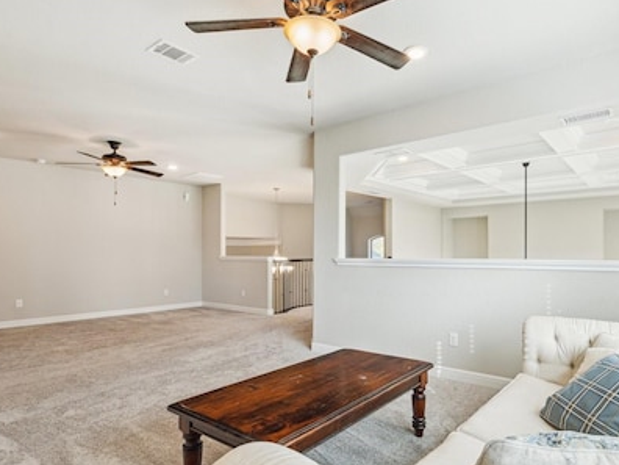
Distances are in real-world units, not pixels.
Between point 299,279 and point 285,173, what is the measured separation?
2296 millimetres

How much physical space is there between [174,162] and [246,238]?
393 cm

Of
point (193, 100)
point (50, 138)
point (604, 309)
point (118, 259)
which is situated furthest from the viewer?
point (118, 259)

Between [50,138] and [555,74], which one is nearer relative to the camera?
[555,74]

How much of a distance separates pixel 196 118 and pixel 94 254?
3.98 meters

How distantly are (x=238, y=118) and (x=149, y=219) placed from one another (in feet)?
13.9

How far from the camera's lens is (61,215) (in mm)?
6882

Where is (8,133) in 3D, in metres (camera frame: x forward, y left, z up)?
(5.10, 3.41, 1.11)

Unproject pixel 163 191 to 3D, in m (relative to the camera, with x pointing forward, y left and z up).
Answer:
(8.04, 2.72, 0.74)

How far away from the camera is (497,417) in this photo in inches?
64.9

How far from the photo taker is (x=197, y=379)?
364 cm

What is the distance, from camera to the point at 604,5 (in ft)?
7.10

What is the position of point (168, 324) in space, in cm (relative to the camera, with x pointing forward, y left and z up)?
(639, 214, -145)

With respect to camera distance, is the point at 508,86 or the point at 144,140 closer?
the point at 508,86

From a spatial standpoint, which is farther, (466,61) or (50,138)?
(50,138)

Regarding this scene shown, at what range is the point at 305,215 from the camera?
1070 cm

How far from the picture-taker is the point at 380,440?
2.34 m

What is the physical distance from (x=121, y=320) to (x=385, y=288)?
489 centimetres

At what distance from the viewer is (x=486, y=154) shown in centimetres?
522

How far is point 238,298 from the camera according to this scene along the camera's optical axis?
25.6 feet

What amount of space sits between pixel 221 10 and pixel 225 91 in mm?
1237

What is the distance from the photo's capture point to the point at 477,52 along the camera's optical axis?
8.98 ft

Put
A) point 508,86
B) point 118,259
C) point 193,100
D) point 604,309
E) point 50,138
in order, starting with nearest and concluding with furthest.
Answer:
point 604,309 → point 508,86 → point 193,100 → point 50,138 → point 118,259
